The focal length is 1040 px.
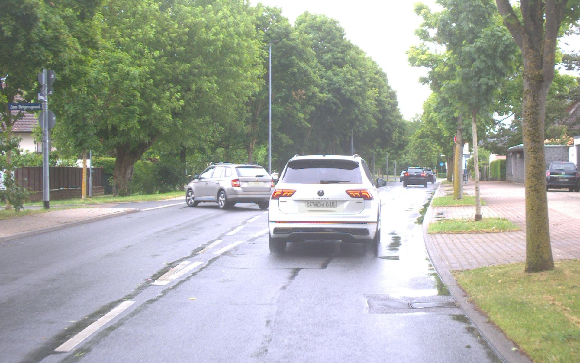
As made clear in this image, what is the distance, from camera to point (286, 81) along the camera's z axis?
214ft

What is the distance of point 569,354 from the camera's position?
779cm

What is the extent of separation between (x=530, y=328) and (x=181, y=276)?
219 inches

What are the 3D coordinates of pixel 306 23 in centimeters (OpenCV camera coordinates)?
(132, -1109, 7505)

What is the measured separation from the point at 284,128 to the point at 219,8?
1757 cm

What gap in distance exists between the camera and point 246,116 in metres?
60.0

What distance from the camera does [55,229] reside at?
21.6m

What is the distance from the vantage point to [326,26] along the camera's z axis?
7435 cm

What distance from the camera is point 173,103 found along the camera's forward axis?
49342mm

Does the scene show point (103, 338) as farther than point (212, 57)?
No

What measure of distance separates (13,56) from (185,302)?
1243 centimetres

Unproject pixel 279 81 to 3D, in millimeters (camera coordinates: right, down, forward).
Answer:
(-515, -6049, 65244)

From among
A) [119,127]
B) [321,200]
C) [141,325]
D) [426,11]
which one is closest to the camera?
[141,325]

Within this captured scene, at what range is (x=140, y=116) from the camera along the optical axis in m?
44.6

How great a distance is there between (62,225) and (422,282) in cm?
1121

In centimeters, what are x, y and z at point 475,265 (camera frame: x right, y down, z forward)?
(266, 124, 1470)

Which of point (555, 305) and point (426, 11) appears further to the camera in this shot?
point (426, 11)

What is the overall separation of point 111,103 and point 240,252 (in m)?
34.7

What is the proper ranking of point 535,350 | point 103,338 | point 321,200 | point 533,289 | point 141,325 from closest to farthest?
point 535,350 < point 103,338 < point 141,325 < point 533,289 < point 321,200

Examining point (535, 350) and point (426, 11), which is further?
point (426, 11)

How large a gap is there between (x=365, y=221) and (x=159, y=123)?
36069mm

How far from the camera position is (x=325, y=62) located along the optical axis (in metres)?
72.3

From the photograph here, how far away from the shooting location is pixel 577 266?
41.5 ft
